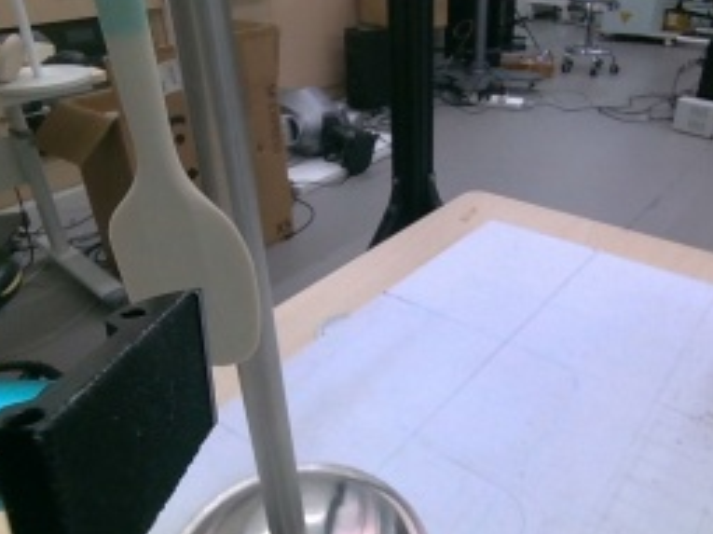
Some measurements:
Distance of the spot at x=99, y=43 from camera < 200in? Yep.
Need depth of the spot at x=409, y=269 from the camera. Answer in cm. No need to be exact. 63
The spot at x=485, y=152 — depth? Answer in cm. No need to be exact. 278
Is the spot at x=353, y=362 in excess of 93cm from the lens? Nope.
